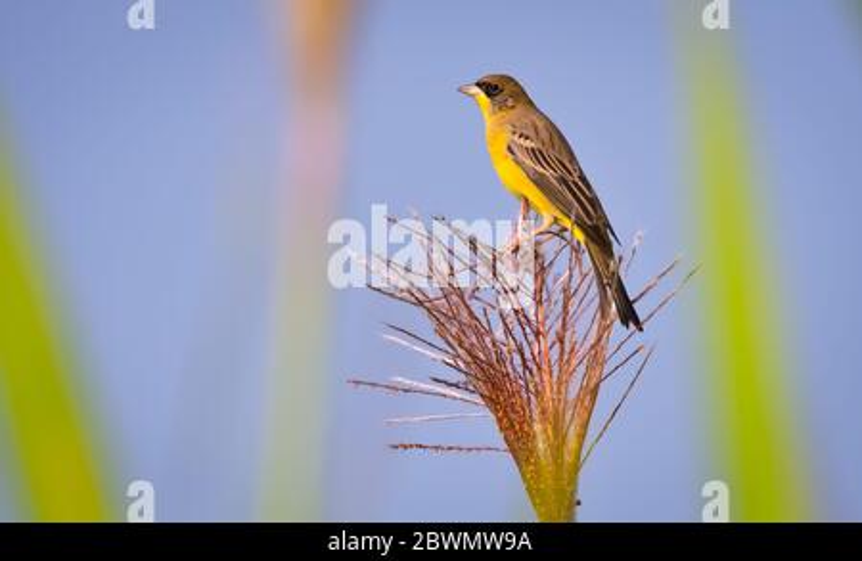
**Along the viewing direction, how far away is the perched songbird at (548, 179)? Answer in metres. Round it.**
around 0.76 m

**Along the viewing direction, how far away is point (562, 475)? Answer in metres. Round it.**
around 0.51 m

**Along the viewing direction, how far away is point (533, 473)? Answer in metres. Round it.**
around 0.51 m

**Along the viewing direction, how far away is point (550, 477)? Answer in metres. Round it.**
around 0.51 m

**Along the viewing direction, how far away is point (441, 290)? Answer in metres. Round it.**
around 0.57 m

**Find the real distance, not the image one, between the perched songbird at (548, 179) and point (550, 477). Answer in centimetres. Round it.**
around 28 cm

